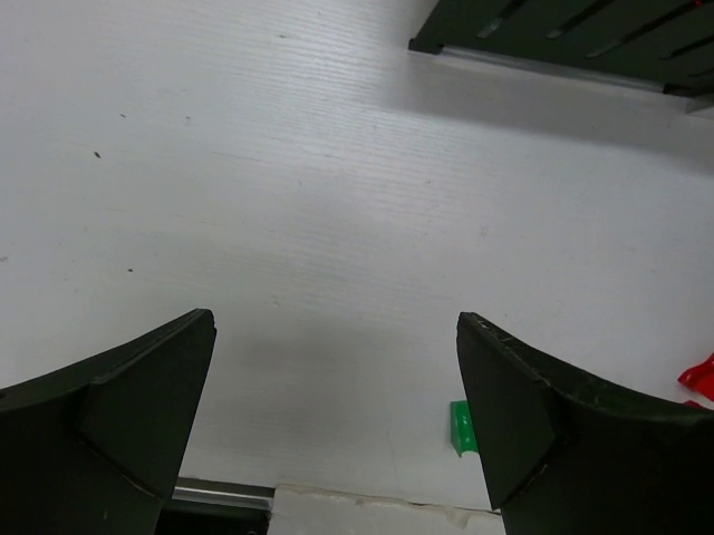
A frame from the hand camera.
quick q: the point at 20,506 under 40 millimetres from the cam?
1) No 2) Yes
1)
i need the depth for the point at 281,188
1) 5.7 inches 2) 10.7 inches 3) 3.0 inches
2)
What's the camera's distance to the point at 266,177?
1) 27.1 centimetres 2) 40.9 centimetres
1)
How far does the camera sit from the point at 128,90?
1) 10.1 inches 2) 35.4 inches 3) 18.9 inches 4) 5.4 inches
1)
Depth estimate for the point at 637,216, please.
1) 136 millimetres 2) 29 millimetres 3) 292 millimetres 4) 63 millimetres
3)
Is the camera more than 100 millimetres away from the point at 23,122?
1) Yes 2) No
1)
